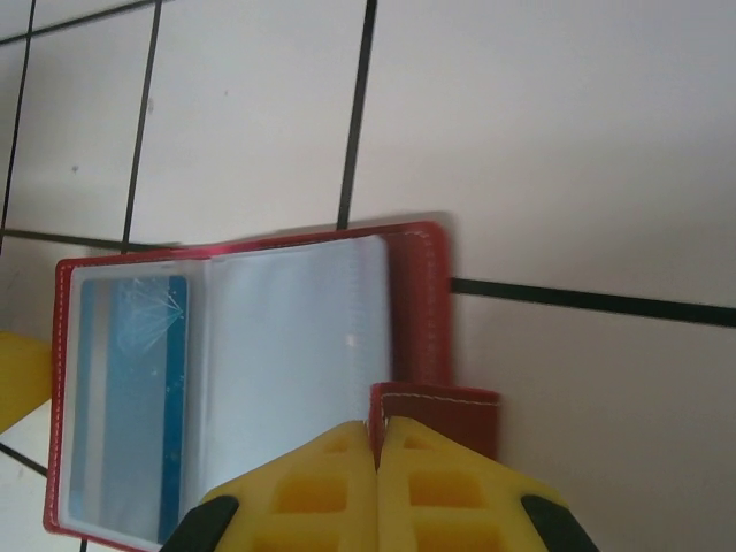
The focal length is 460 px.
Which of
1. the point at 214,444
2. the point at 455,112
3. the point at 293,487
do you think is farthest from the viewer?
the point at 214,444

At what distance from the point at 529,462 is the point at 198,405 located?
9.8 cm

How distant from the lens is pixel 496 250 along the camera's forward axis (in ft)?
0.362

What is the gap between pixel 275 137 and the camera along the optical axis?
146 millimetres

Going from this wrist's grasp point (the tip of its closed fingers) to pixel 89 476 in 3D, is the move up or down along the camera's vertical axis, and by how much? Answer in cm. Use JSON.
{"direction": "down", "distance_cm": 3.6}

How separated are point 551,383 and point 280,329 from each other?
0.241 feet

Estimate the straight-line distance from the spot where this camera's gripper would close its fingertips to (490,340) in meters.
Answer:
0.038

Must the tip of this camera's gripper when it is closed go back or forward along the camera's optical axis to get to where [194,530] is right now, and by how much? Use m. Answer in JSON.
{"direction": "back", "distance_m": 0.037}

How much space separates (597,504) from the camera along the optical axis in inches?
3.79

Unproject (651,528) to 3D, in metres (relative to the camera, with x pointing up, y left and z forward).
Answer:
(-0.050, -0.058, 0.091)

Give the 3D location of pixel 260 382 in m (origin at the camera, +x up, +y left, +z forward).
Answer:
(-0.030, 0.031, 0.133)

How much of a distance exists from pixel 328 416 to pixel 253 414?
2.5 cm

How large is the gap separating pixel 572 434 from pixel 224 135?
0.139 meters

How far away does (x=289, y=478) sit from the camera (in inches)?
2.74

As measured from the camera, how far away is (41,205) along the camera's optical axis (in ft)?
0.688

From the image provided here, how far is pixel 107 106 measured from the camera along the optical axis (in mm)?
191

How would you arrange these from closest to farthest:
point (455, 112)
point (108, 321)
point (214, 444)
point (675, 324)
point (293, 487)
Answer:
1. point (293, 487)
2. point (675, 324)
3. point (455, 112)
4. point (214, 444)
5. point (108, 321)

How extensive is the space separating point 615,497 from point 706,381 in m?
0.030

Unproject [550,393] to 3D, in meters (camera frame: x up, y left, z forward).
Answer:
(-0.026, -0.041, 0.102)

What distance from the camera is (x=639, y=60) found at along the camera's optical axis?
0.323 ft

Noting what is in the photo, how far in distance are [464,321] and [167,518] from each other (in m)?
0.114

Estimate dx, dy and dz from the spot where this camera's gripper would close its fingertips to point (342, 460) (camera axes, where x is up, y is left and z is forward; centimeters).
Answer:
(0.5, 0.6, -1.9)

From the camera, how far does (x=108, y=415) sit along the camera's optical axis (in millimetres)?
159

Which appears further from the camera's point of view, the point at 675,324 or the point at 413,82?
the point at 413,82

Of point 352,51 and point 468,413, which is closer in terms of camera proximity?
point 468,413

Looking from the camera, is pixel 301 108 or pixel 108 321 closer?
pixel 301 108

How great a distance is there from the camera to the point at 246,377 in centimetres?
13.5
